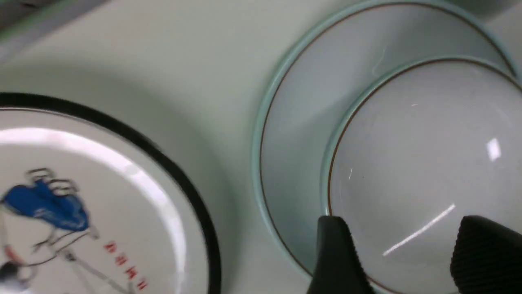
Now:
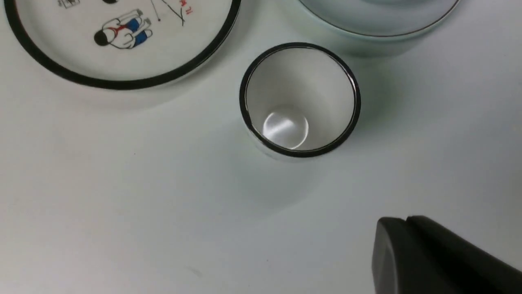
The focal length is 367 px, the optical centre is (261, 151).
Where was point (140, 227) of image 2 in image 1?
out of view
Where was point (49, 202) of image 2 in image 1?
out of view
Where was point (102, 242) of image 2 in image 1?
out of view
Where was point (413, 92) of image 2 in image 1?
out of view
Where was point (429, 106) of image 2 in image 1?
out of view
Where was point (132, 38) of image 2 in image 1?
out of view
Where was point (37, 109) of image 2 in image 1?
out of view
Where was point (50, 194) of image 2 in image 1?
out of view
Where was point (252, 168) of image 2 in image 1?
out of view
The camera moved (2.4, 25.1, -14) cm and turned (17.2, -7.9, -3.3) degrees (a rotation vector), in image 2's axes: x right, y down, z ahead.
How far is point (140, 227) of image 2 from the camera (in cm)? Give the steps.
Match in image 1: out of view, so can't triangulate
Estimated depth ≈ 28.2 cm
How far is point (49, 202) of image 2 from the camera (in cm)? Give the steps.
Match in image 1: out of view, so can't triangulate
Estimated depth ≈ 28.0 cm
